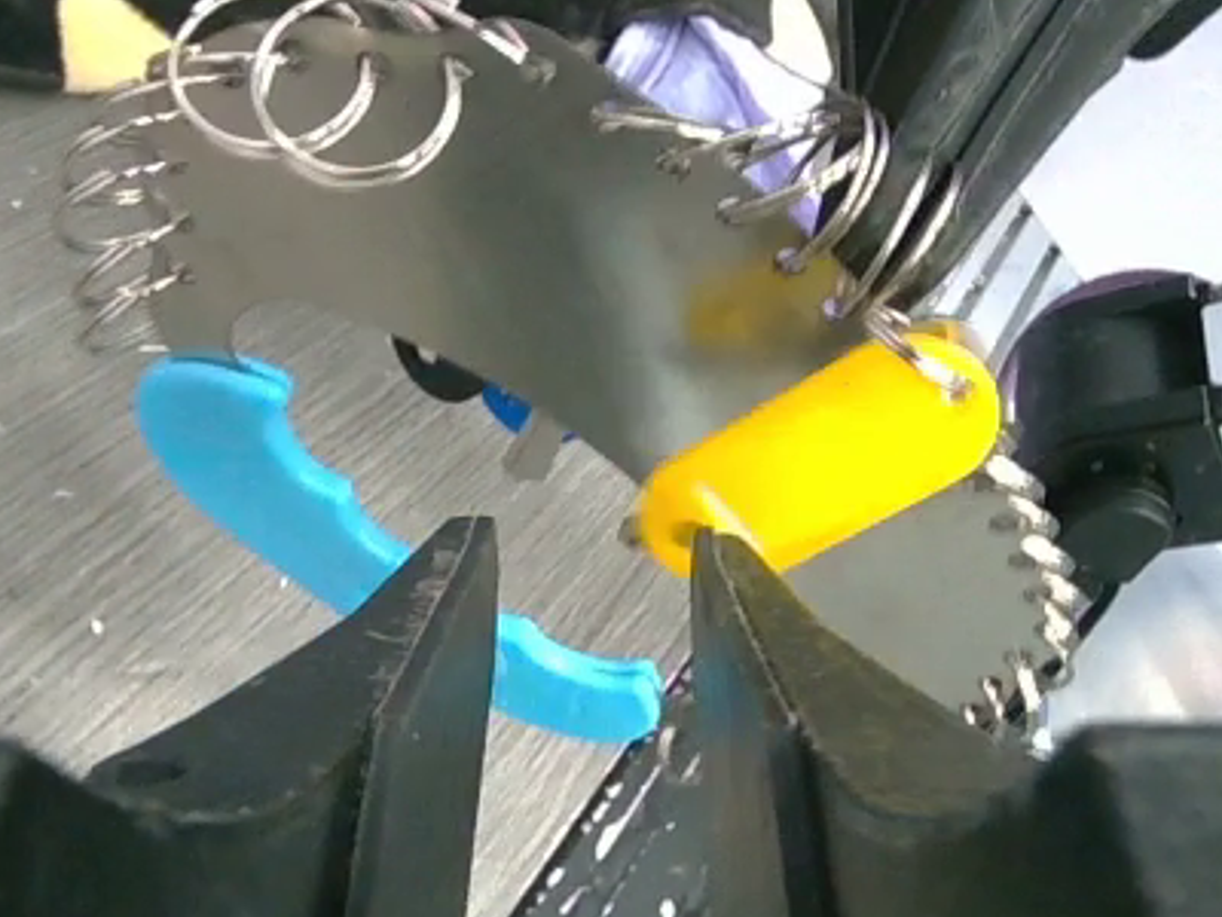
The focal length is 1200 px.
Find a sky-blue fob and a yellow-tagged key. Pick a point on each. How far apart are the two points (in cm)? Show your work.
Sky-blue fob: pixel (285, 481), depth ≈ 18.9 cm
Yellow-tagged key: pixel (820, 453), depth ≈ 14.7 cm
Gap in the image plane ≈ 7.7 cm
Depth gap = 18.9 − 14.7 = 4.2 cm
Straight-line distance = √(gap in the image plane² + depth gap²) = √(7.7² + 4.2²) = 8.8 cm
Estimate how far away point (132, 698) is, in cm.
27.9
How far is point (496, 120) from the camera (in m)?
0.146
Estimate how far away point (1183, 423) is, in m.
0.361
